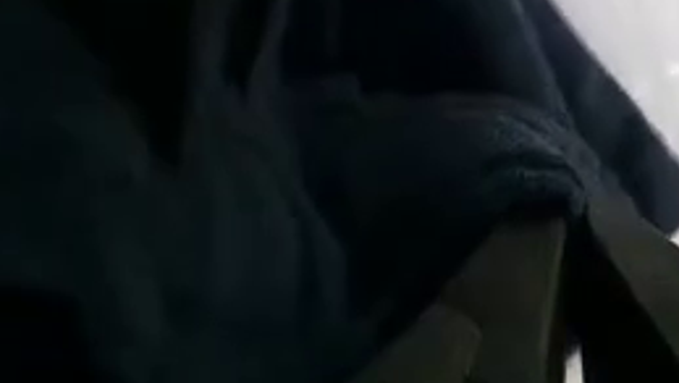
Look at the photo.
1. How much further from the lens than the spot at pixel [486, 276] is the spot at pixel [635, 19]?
Approx. 11.4 cm.
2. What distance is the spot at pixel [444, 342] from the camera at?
Approx. 6.9 cm.
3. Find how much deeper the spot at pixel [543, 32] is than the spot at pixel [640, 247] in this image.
Approx. 9.4 cm.
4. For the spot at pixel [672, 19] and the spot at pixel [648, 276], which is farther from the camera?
The spot at pixel [672, 19].
